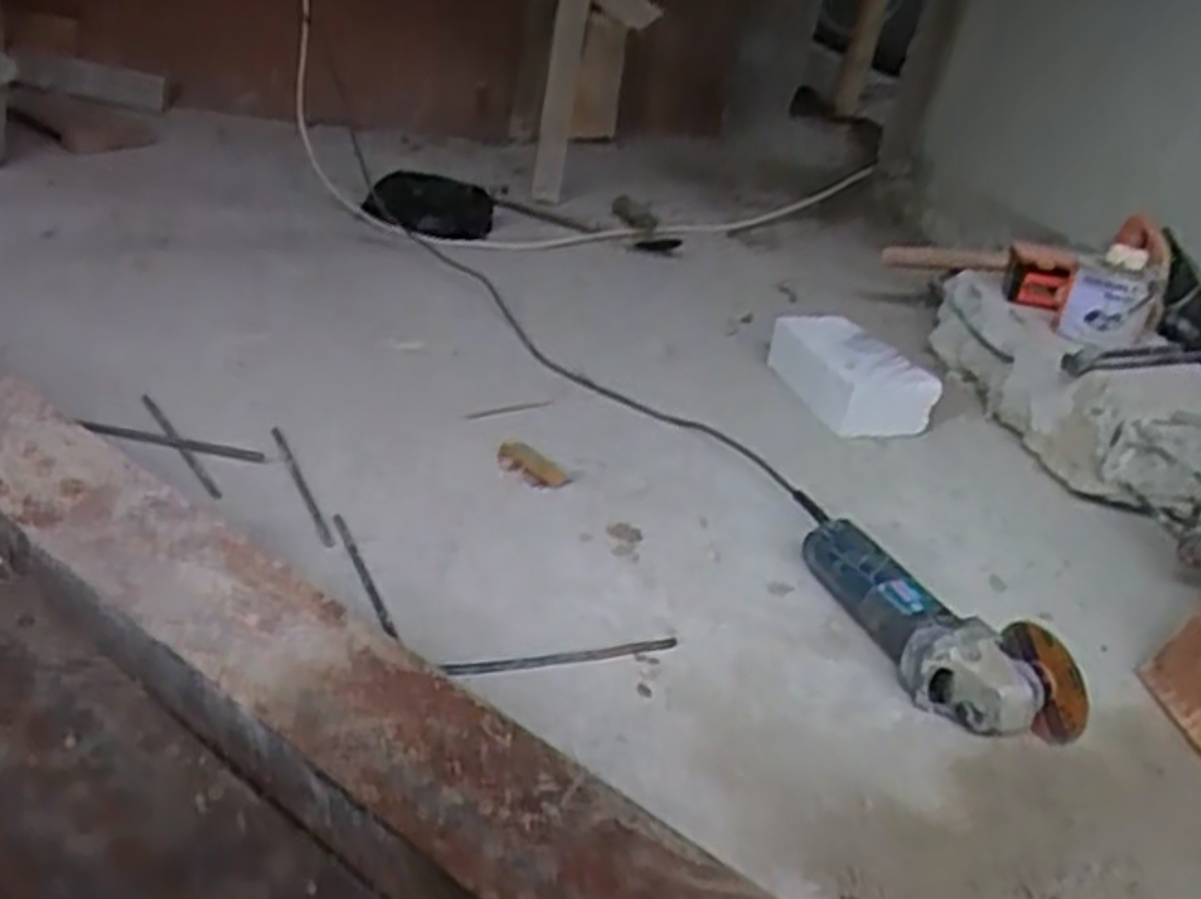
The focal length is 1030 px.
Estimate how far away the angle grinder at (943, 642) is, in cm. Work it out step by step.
Opposite edges: (801, 552), (1089, 712)
Physical size: about 28.4 cm
Size in the image = sqrt((1089 - 801)^2 + (712 - 552)^2) = 329 px
Distance from the camera = focal length * physical size / size in the image = 1030 * 28.4 / 329 = 88.9 cm
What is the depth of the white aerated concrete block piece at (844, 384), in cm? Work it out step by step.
Opposite edges: (773, 326), (926, 428)
Physical size: about 23.7 cm
Size in the image = sqrt((926 - 773)^2 + (428 - 326)^2) = 184 px
Distance from the camera = focal length * physical size / size in the image = 1030 * 23.7 / 184 = 132.7 cm
